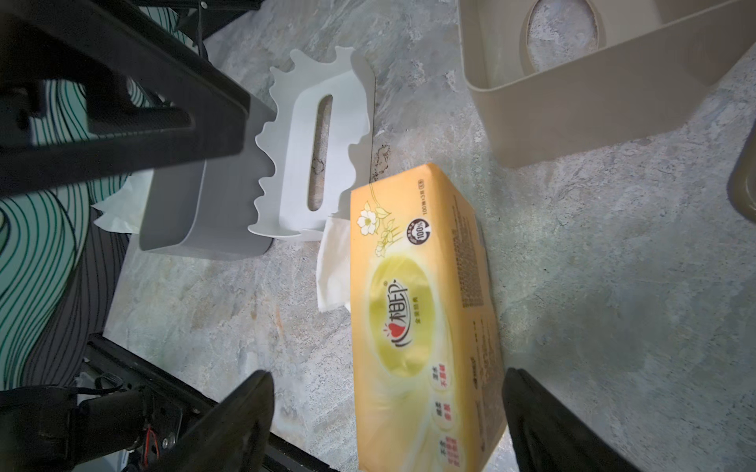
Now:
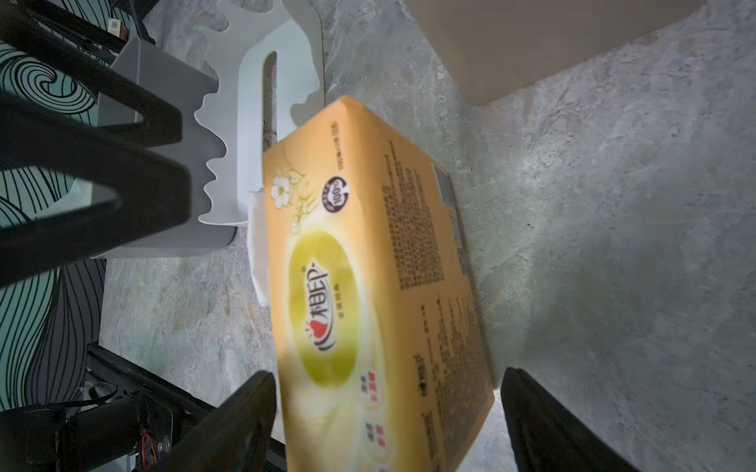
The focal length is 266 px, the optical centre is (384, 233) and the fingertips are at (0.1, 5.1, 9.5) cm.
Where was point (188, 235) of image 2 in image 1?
[223, 239]
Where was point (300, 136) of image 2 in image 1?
[390, 184]
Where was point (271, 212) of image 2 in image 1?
[356, 236]
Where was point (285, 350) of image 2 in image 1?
[363, 345]
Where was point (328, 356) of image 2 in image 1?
[403, 351]
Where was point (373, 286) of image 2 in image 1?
[446, 302]
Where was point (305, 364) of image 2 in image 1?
[381, 357]
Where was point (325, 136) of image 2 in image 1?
[413, 188]
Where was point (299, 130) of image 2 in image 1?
[390, 180]
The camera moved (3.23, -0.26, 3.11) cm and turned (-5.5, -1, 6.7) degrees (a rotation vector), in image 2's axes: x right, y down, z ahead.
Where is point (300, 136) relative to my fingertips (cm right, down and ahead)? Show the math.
Same point in image 1: (390, 184)
Lens distortion: small
Corrected for the turn = (390, 184) rotated by (5.5, 1, -6.7) degrees = (387, 156)
Shift in x = 387 - 300 = 87 px
Pixels from centre = 387 - 384 = 3 px
Depth = (focal length * move right - pixels from centre * move ahead) / shift = (266 * 3.23 - 3 * 3.11) / 87 = (859.18 - 9.33) / 87 = 849.85 / 87 = 9.8 cm
Right of the camera ≈ -3.1 cm
Down from the camera ≈ -3.3 cm
Offset = (right, down, depth) - fingertips = (-3.1, -3.3, 9.8) - (0.1, 5.1, 9.5) = (-3.2, -8.4, 0.3) cm
Between the fingers? no
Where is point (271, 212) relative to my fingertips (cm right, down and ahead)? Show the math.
Same point in image 1: (356, 236)
Lens distortion: small
Corrected for the turn = (356, 236) rotated by (5.5, 1, -6.7) degrees = (360, 213)
Shift in x = 360 - 271 = 89 px
Pixels from centre = 360 - 384 = -24 px
Depth = (focal length * move right - pixels from centre * move ahead) / shift = (266 * 3.23 - (-24) * 3.11) / 89 = (859.18 - (-74.64)) / 89 = 933.82 / 89 = 10.5 cm
Right of the camera = (x - centre x) * depth / focal length = (271 - 384) * 10.5 / 266 = -4.5 cm
Down from the camera = (y - centre y) * depth / focal length = (212 - 233) * 10.5 / 266 = -0.8 cm
Offset = (right, down, depth) - fingertips = (-4.5, -0.8, 10.5) - (0.1, 5.1, 9.5) = (-4.6, -5.9, 1.0) cm
Between the fingers? no
